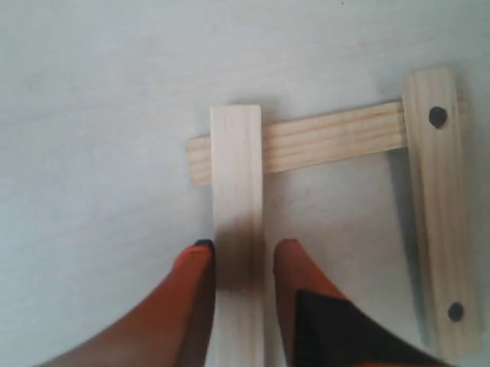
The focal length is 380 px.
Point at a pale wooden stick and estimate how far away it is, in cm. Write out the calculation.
Pixel: (235, 124)
Edges: (215, 236), (263, 235)
Size in pixels = √((263 - 215)² + (236 - 235)²) = 48 px
Actual size ≈ 1.5 cm
Depth = focal length · actual size / size in pixels = 380 · 1.5 / 48 = 11.9 cm
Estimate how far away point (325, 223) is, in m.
0.140
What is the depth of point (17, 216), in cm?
12.5
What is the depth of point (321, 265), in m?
0.140
